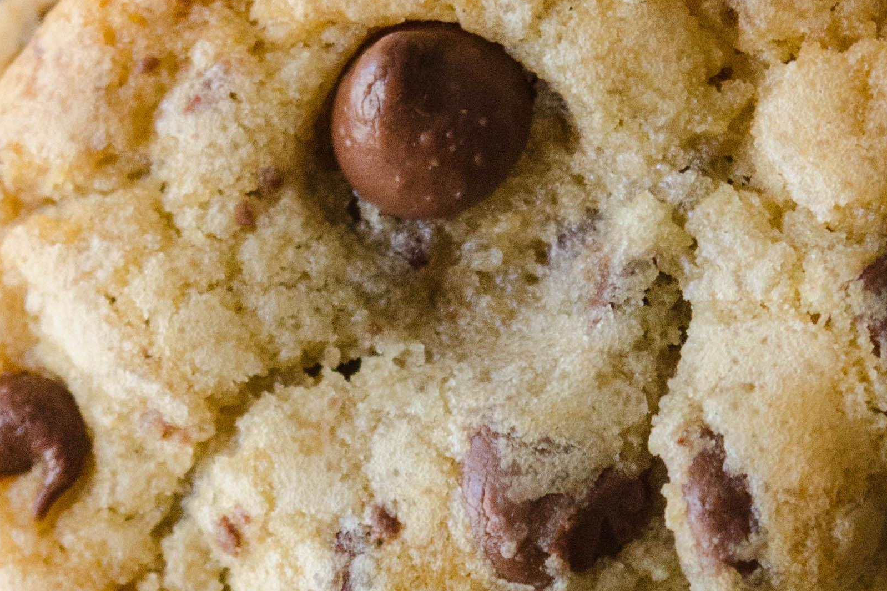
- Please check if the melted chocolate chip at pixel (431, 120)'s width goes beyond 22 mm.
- No.
